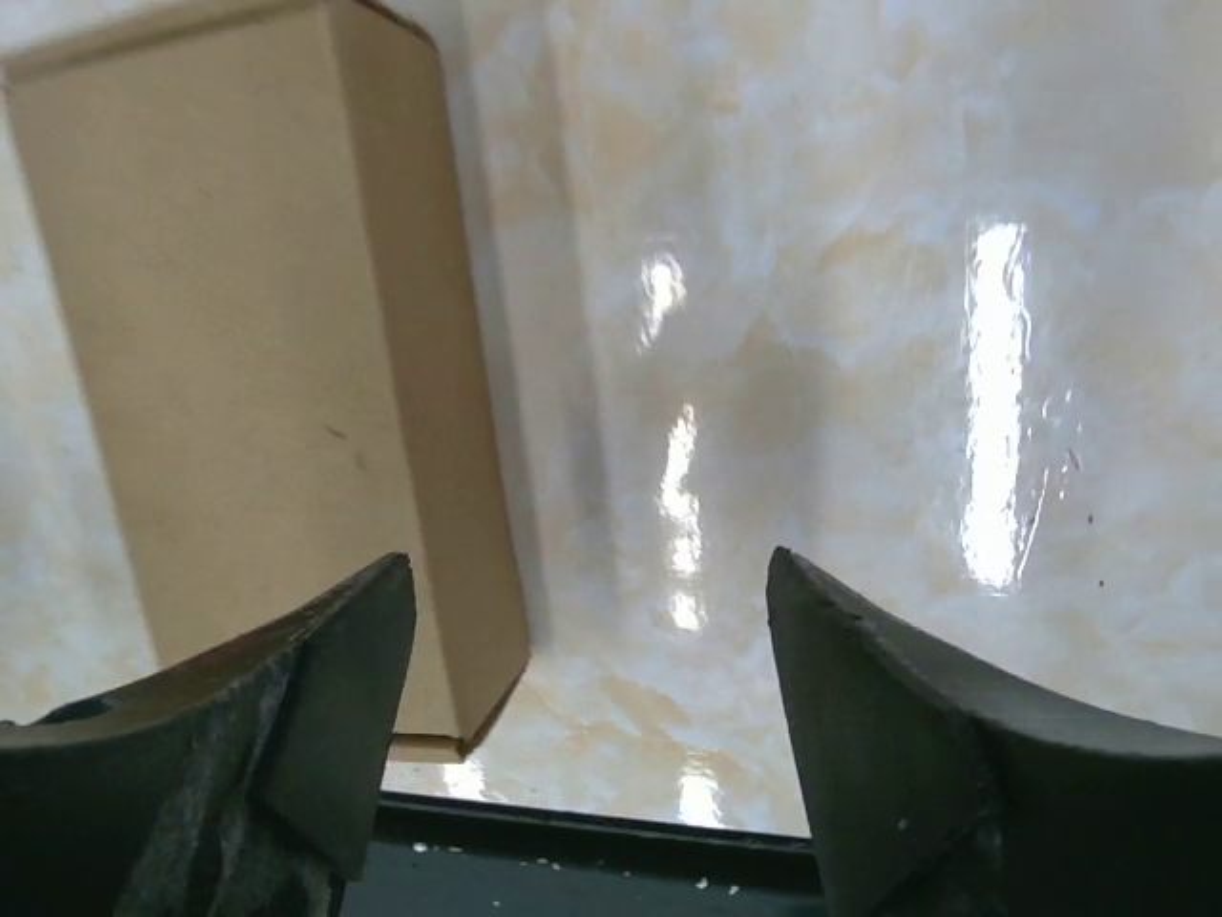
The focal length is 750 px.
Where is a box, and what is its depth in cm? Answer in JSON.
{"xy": [239, 161], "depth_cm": 16.5}
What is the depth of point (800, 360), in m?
0.197
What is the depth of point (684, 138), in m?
0.190
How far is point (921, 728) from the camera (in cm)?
8.0
